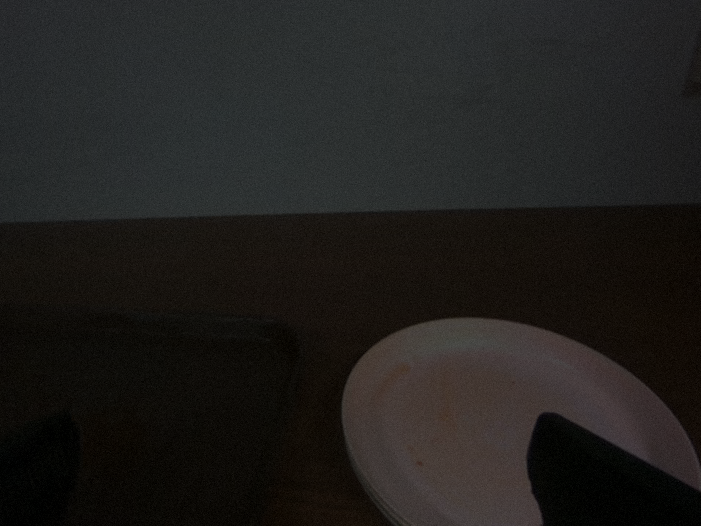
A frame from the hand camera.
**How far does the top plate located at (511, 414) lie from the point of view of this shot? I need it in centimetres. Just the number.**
31.0

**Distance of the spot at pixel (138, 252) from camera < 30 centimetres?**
no

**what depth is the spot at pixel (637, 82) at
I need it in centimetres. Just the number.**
54.5

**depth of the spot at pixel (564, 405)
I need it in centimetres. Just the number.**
31.6

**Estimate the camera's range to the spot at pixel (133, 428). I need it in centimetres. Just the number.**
31.2

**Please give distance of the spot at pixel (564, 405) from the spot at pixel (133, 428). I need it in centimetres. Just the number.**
28.5

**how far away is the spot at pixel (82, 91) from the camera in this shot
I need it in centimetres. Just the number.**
56.1

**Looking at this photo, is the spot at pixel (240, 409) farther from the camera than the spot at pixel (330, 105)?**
no

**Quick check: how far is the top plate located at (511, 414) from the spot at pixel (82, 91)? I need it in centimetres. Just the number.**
59.3

